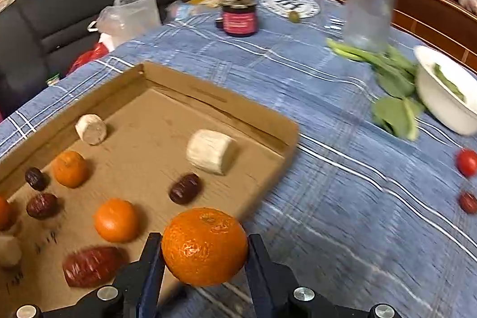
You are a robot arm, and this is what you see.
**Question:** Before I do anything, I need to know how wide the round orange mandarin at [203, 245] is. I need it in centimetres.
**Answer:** The round orange mandarin at [203, 245]: about 3.5cm.

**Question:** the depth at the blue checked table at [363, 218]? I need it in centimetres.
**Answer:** It's 19.2cm away.

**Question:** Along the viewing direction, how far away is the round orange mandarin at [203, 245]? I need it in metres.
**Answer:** It's roughly 0.102m from the lens.

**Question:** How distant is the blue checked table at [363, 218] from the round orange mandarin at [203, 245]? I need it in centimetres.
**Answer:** The distance is about 15.7cm.

